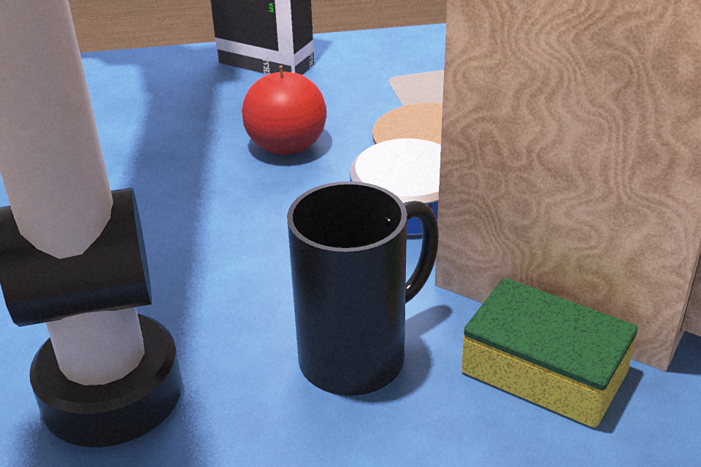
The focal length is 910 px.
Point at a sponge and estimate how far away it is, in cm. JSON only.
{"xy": [548, 350], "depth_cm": 50.8}
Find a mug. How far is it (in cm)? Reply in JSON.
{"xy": [354, 282], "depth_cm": 48.2}
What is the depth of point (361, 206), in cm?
52.7
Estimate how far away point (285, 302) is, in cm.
60.1
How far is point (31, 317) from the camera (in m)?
0.45
